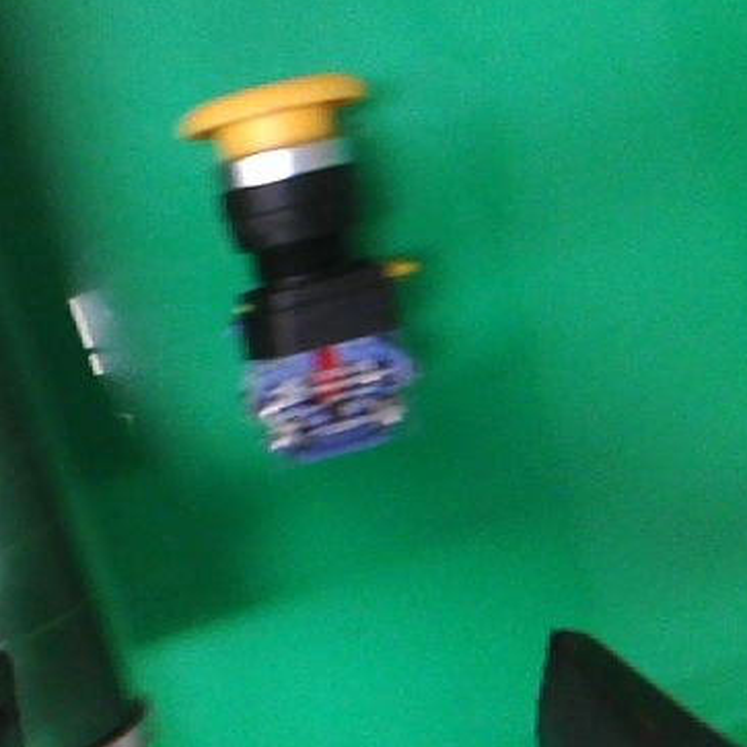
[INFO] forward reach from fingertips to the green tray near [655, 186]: 15 cm
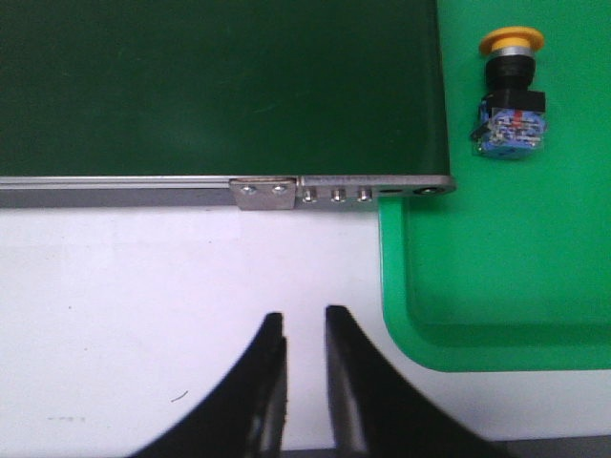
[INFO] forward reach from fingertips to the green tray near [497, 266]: 17 cm
